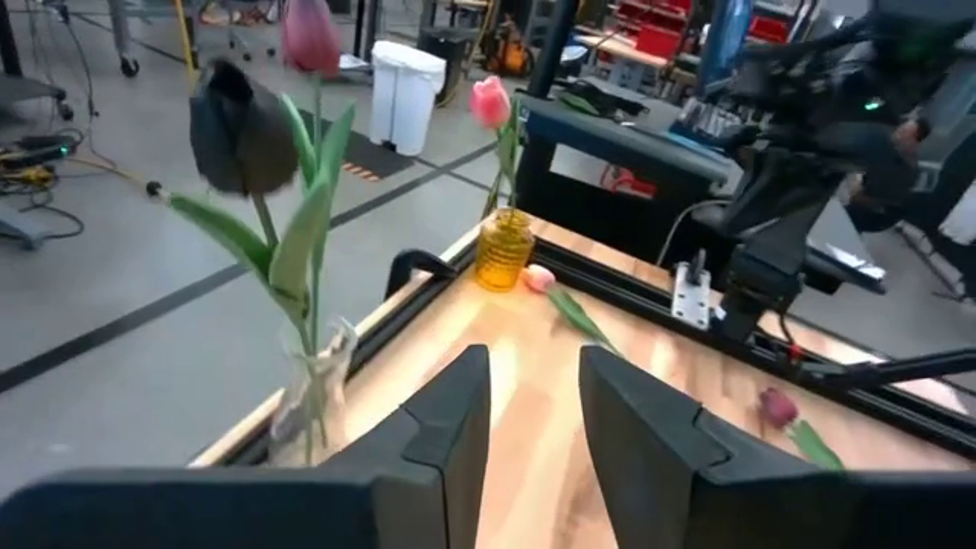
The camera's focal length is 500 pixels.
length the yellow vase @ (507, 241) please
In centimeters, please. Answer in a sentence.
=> End to end, the yellow vase @ (507, 241) spans about 11.0 cm.
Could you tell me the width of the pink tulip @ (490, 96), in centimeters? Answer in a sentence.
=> To fit around the pink tulip @ (490, 96), the fingers should spread 3.3 cm.
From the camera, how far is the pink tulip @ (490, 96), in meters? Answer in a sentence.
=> The distance between the lens and the pink tulip @ (490, 96) is 0.425 m.
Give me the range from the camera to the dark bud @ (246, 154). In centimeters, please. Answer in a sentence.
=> In this image, the depth of the dark bud @ (246, 154) is roughly 16.1 cm.
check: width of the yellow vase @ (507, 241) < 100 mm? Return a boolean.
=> True
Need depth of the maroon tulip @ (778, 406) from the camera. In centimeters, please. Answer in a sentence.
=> The maroon tulip @ (778, 406) sits 56.8 cm from the camera.
